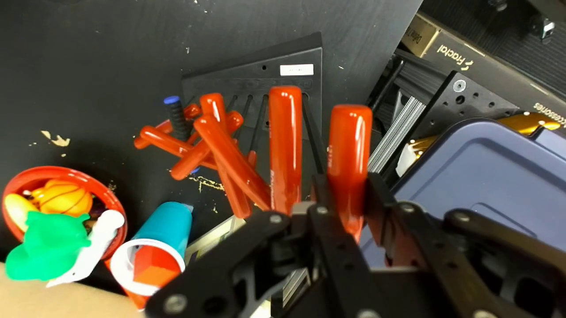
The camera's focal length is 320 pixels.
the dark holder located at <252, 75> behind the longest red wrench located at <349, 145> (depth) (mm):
282
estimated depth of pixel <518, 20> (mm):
1144
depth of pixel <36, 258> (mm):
412
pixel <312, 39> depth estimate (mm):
436
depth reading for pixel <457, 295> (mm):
75
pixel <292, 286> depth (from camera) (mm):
538
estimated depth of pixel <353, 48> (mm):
443
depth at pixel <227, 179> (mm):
224
